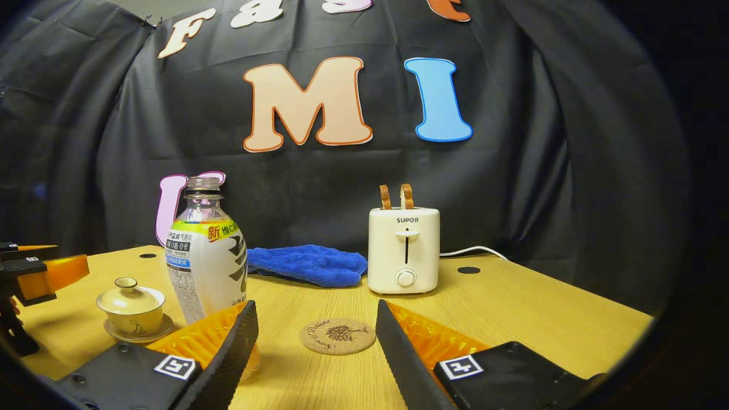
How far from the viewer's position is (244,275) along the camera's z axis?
0.166m

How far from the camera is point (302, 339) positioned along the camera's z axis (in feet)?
0.848

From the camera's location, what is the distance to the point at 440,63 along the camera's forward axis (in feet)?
2.044

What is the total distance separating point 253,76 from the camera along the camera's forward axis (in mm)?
655

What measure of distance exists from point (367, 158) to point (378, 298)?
1.335 ft

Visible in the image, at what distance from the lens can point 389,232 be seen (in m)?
0.406

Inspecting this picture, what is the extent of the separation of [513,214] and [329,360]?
618 mm

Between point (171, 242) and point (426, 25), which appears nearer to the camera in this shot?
point (171, 242)

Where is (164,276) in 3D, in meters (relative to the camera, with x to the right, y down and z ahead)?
(-0.432, 0.190, 0.396)

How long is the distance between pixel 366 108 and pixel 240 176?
43.3cm

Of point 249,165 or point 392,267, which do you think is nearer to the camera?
point 392,267

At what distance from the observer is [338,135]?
0.652m

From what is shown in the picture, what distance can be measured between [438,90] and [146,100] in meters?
1.142

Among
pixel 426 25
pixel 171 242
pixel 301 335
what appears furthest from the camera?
pixel 426 25

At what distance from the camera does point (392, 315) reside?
0.125 metres

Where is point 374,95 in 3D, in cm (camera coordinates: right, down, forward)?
(3.8, -35.2, 64.8)

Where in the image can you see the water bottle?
(205, 258)

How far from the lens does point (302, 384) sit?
0.170 meters
